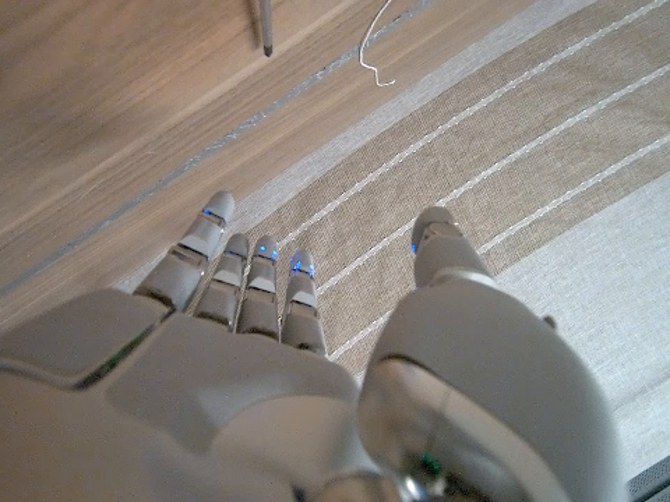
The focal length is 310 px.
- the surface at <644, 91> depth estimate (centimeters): 63.8
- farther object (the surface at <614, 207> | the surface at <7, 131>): surface at <614, 207>
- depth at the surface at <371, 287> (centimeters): 56.7
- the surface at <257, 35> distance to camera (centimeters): 19.6
